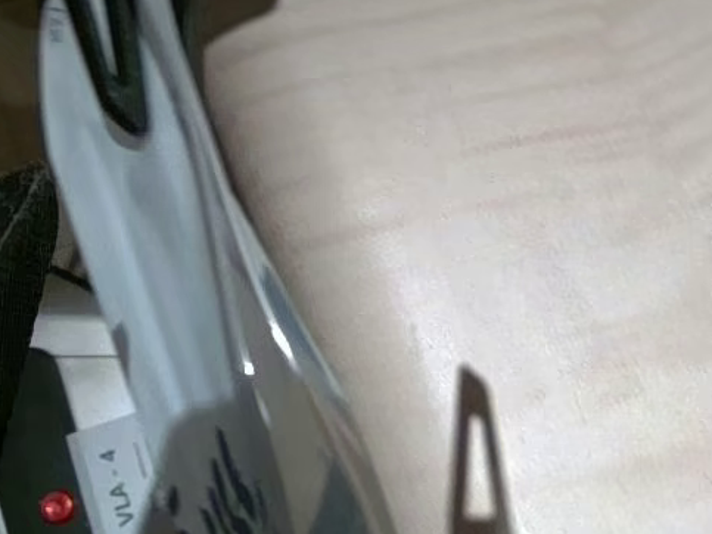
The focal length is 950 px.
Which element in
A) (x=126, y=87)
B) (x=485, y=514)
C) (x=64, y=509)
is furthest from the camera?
(x=64, y=509)

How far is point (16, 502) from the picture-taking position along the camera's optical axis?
774 millimetres

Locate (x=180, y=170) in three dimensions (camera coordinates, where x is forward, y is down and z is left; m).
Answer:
(0.172, -0.018, 0.032)

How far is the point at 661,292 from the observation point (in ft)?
1.00

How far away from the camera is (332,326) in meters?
0.30

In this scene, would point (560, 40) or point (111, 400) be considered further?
point (111, 400)

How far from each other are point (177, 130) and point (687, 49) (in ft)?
0.70

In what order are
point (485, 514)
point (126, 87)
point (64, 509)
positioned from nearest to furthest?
point (126, 87)
point (485, 514)
point (64, 509)

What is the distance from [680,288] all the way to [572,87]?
74 mm

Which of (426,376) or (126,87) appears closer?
(126,87)

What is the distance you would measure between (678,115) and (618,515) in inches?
5.18

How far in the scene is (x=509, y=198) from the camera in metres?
0.31

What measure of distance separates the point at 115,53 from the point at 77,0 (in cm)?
1.3

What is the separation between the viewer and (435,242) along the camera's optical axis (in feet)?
1.00

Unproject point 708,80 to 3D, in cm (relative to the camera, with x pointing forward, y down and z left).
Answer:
(32.1, -6.3, -12.0)

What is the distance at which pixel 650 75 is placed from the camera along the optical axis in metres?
0.32

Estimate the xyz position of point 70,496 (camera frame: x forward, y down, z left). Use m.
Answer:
(0.777, 0.188, 0.235)

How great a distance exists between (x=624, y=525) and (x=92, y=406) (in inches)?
23.15

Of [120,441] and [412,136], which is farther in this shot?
[120,441]

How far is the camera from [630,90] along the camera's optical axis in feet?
1.04

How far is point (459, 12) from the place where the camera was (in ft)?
1.05

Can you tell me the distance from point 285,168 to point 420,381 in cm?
8.2

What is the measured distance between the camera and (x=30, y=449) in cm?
78.2
